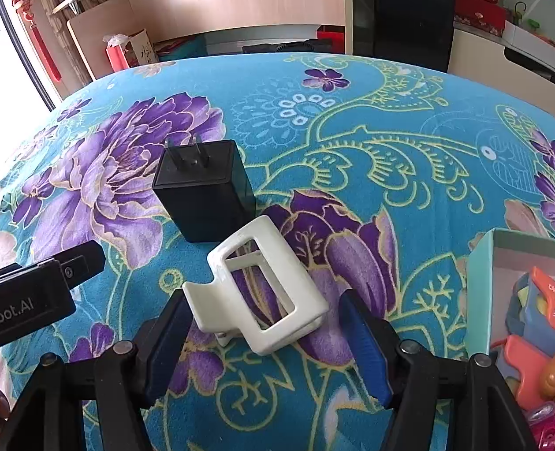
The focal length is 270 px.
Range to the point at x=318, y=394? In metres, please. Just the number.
0.098
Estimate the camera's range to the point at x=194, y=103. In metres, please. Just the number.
0.233
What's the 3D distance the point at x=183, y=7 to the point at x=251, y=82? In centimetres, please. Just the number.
136.3
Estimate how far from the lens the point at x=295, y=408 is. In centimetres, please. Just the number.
9.5
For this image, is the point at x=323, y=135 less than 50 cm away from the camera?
yep
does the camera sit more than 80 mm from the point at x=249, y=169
yep
